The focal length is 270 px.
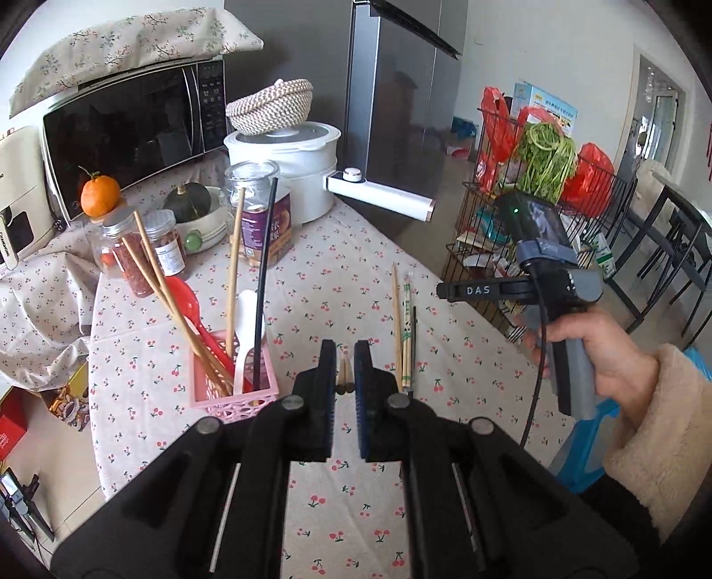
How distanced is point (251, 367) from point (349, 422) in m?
0.125

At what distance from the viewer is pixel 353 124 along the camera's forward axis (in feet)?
1.911

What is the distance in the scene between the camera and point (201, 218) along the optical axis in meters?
0.419

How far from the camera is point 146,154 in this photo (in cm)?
43.6

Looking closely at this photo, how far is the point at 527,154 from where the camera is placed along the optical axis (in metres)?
0.334

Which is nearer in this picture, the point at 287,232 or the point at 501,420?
the point at 501,420

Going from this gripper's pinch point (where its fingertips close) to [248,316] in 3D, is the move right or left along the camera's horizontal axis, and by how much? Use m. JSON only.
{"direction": "left", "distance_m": 0.083}

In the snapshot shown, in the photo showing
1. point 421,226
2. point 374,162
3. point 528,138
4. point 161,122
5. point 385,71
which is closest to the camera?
point 528,138

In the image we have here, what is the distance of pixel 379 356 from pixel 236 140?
450 mm

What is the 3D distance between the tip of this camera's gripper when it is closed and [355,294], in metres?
0.292

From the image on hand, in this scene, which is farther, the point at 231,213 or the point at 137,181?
the point at 137,181

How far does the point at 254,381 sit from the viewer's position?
226mm

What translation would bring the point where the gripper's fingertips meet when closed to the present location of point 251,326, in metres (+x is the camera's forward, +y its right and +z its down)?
(0.097, -0.081, 0.006)

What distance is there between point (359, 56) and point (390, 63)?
0.275ft

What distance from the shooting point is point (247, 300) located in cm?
22.2

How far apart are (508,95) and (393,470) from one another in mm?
2907

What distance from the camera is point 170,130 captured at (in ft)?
1.484

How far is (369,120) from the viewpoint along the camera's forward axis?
556 millimetres

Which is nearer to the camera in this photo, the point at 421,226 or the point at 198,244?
the point at 198,244

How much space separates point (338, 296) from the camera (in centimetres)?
41.6

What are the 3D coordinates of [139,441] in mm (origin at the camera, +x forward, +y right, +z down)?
(213, -243, 191)

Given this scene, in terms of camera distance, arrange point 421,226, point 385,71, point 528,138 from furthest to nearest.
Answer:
point 421,226
point 385,71
point 528,138

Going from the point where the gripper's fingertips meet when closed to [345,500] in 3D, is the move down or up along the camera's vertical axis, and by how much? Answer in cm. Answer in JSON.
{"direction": "down", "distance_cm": 18.1}

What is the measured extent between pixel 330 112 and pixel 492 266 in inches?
21.18

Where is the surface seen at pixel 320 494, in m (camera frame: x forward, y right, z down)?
(0.209, -0.023, 0.211)

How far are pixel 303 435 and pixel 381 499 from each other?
0.227m

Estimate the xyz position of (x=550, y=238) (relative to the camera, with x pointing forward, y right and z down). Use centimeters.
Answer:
(18.7, 18.0, -3.6)
